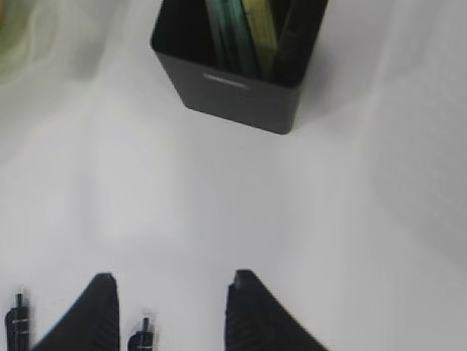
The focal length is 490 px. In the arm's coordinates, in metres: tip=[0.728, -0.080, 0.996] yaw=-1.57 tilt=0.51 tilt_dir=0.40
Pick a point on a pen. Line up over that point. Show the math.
Pen: at (142, 342)
Spot straight below the gripper: (230, 233)
Gap right in the image ≈ -0.056 m
Gap up in the image ≈ -0.069 m
Image right, in the arm's axes = (cos(yaw), sin(yaw)) = (cos(-1.57), sin(-1.57)) = (0.001, -1.000)
Image up, in the arm's axes = (-sin(yaw), cos(yaw)) = (1.000, 0.001)
Move = gap right * image right + gap up * image up = -0.056 * (0.001, -1.000) + (-0.069) * (1.000, 0.001) = (-0.069, 0.056) m
Goal = tip + move = (0.728, -0.080) + (-0.069, 0.056) = (0.659, -0.024) m
Distance to move = sqrt((-0.069)^2 + 0.056^2) = 0.089 m
Already lined up (within 0.02 m)? 0.089 >= 0.02, so no
